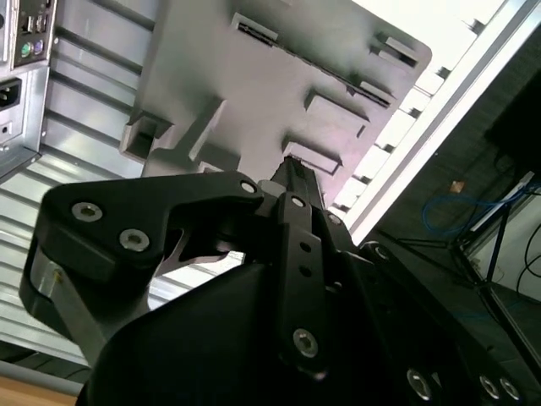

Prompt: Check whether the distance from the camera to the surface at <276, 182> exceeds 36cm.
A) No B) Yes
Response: A) No

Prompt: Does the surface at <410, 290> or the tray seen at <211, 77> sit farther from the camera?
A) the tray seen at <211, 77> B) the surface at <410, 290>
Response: A) the tray seen at <211, 77>

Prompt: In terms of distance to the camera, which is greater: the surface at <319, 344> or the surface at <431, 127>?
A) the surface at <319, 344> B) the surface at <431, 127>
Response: B) the surface at <431, 127>

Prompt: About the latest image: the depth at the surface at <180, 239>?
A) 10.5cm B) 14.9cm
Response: A) 10.5cm

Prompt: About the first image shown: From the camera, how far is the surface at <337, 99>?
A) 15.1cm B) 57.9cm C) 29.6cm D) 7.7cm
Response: C) 29.6cm

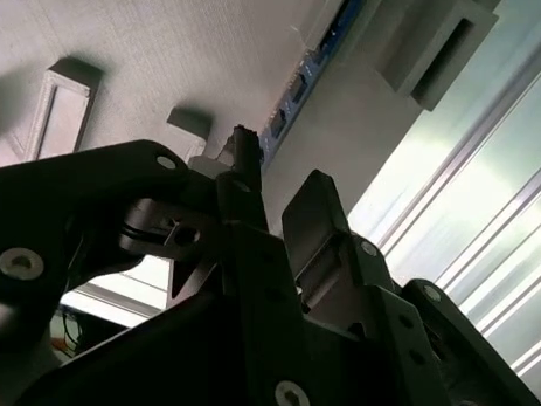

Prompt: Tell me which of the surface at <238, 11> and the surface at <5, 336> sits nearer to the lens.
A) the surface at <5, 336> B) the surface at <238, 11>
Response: A) the surface at <5, 336>

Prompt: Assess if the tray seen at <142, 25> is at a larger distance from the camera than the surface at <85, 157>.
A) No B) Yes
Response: B) Yes

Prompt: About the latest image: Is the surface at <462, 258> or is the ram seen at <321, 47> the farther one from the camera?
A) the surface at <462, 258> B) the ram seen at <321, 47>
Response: A) the surface at <462, 258>

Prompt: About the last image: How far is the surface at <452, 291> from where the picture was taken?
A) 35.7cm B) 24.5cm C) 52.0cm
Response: B) 24.5cm

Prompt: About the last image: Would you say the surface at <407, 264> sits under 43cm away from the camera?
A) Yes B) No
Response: A) Yes

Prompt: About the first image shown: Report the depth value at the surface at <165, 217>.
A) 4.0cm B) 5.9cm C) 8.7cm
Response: C) 8.7cm

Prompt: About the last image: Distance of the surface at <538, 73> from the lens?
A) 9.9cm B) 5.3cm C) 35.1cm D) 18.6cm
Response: D) 18.6cm

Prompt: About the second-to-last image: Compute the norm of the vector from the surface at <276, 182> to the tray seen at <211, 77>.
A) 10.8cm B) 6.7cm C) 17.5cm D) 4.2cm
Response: C) 17.5cm

